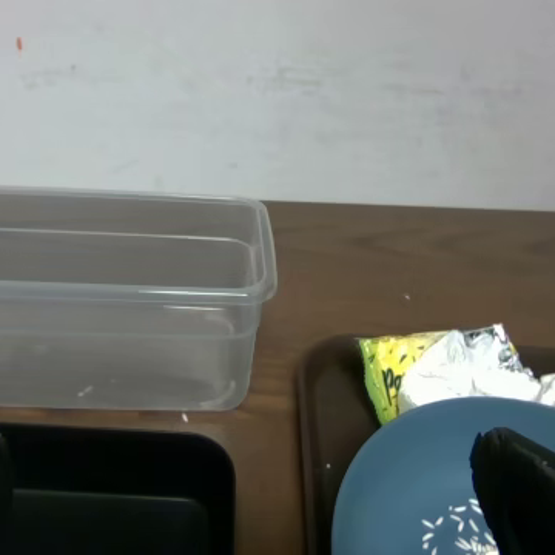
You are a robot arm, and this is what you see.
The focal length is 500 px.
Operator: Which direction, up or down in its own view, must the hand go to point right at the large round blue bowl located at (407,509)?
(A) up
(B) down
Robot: (B)
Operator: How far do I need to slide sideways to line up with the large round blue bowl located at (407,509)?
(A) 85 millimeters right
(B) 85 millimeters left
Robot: (A)
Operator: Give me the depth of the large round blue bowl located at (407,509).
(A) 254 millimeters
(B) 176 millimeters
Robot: (A)
